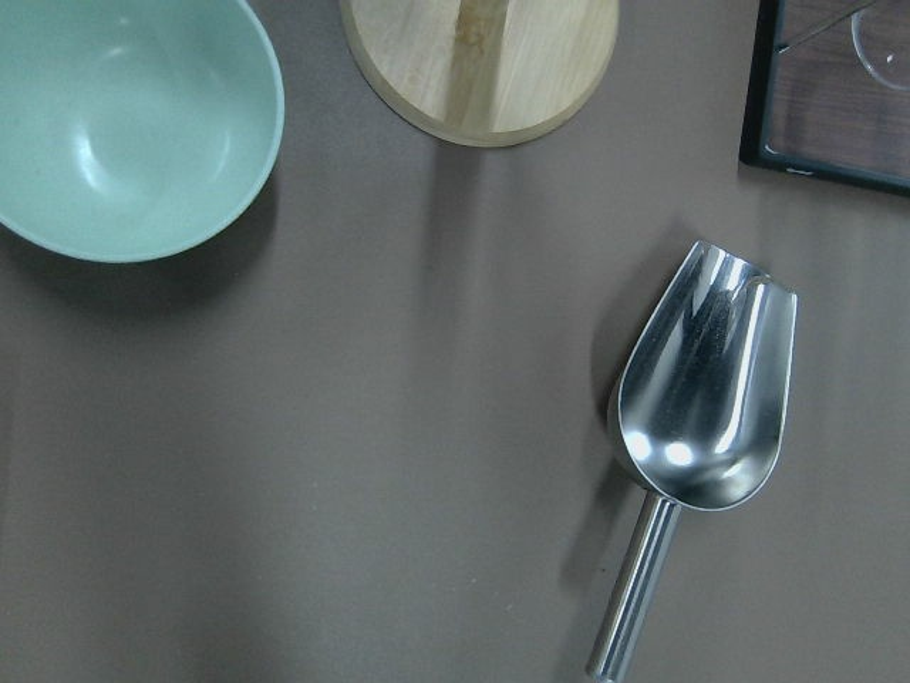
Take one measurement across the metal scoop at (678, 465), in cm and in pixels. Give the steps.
True span ≈ 8.1 cm
Edges: (618, 456), (767, 479)
Span in the image = √((767 - 618)² + (479 - 456)²) = 151 px
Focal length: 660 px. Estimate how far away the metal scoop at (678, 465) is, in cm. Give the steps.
Depth = focal length × true span / span in the image = 660 × 8.1 / 151 = 35.4 cm
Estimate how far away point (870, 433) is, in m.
0.401
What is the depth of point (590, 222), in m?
0.365
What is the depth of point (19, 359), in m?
0.315
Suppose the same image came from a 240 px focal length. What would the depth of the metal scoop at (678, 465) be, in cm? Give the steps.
Depth = focal length × true span / span in the image = 240 × 8.1 / 151 = 12.9 cm
